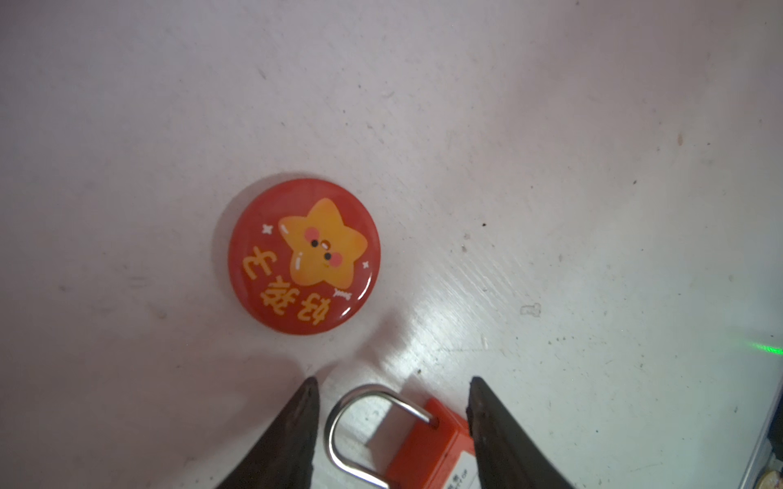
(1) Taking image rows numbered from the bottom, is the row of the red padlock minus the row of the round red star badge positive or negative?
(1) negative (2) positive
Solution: (1)
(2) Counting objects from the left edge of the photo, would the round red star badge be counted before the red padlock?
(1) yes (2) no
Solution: (1)
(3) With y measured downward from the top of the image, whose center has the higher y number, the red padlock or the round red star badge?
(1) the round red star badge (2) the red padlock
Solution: (2)
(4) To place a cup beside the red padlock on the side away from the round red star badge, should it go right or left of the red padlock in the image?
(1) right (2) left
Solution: (1)
